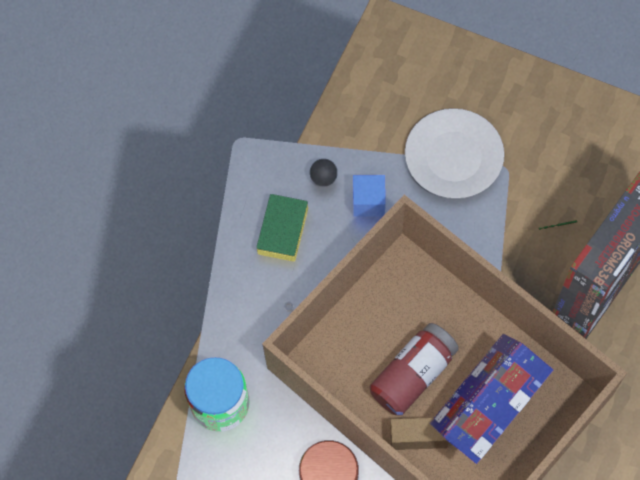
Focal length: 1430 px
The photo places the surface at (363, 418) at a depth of 6.7 ft.
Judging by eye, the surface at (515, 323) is 6.9 ft from the camera.
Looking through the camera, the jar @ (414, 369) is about 6.6 ft away.
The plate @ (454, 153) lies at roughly 7.2 ft from the camera.
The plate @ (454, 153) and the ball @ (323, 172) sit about 0.7 ft from each other.
